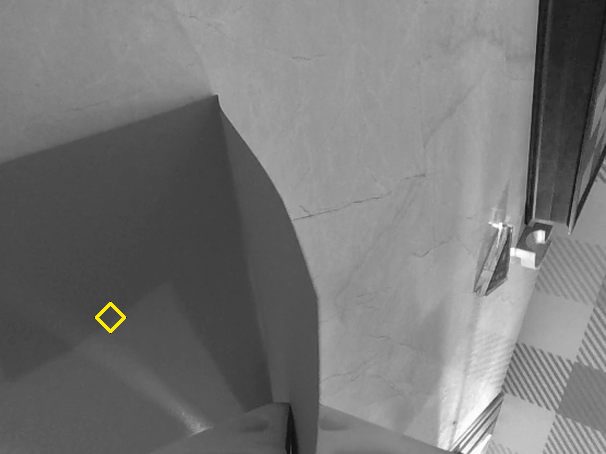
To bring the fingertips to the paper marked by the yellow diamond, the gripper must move 5 centimeters left, 1 centimeter up and 2 centimeters forward.
